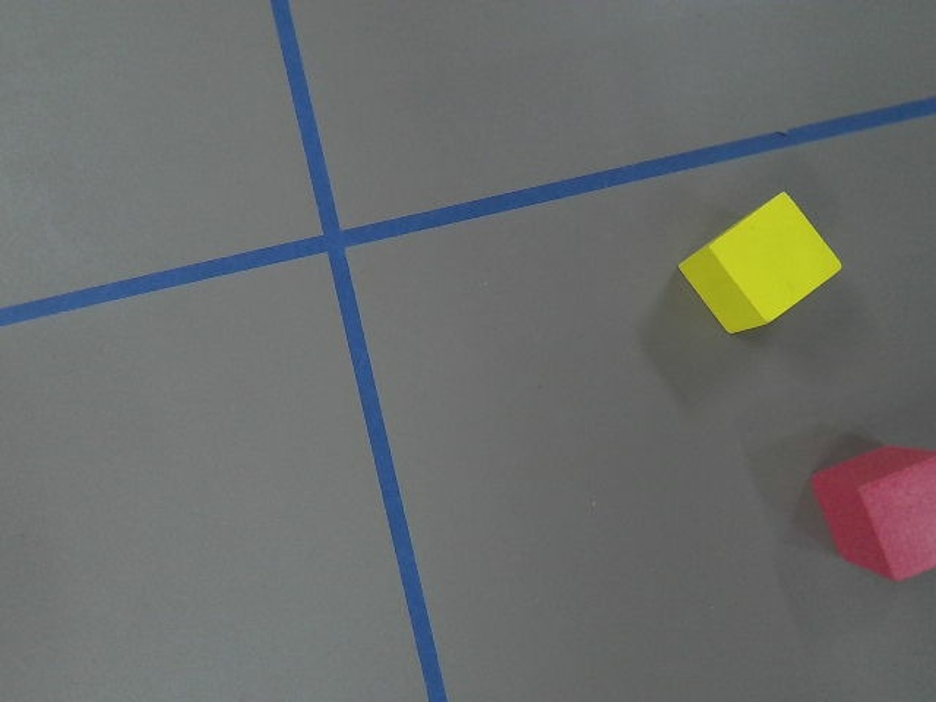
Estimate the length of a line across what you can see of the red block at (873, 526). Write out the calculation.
Physical size ~ 6.5 cm
Edge pixels: (873, 451), (873, 569)
Apparent size = 569 - 451 = 118 px
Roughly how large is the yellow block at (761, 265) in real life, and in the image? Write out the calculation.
Physical size ~ 6.6 cm
Edge pixels: (707, 306), (811, 228)
Apparent size = sqrt((811 - 707)**2 + (306 - 228)**2) = 130 px
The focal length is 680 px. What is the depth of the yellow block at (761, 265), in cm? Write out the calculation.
Distance = focal length * physical size / apparent size = 680 * 6.6 / 130 = 34.5 cm
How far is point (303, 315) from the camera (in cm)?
38.8
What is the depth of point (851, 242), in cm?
39.4
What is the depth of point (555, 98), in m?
0.395
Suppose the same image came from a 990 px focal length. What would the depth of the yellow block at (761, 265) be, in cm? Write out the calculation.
Distance = focal length * physical size / apparent size = 990 * 6.6 / 130 = 50.3 cm
